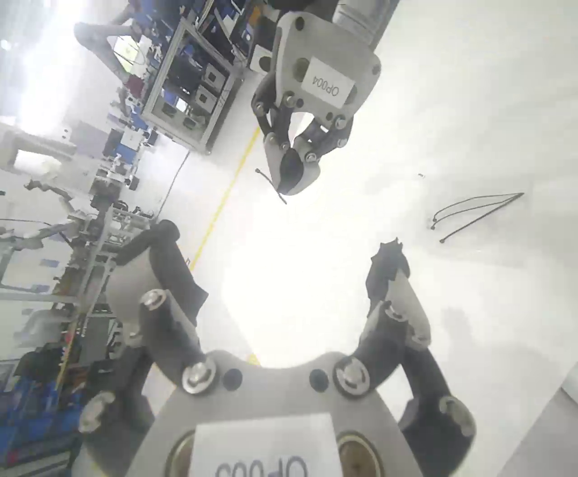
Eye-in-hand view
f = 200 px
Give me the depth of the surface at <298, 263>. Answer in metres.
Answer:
About 0.460 m.
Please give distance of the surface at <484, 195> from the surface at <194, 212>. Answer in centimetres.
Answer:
About 304.9 cm.
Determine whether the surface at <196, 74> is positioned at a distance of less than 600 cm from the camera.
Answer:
Yes.
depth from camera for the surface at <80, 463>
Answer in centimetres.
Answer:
About 306.3 cm.
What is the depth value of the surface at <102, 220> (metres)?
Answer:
About 3.516 m.
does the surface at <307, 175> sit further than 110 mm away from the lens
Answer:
Yes.
